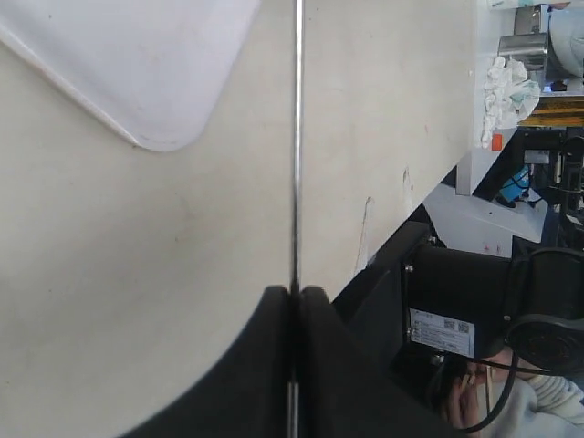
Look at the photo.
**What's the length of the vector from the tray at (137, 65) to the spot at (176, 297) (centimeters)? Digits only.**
10.5

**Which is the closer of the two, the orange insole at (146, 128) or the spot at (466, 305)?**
Not in view.

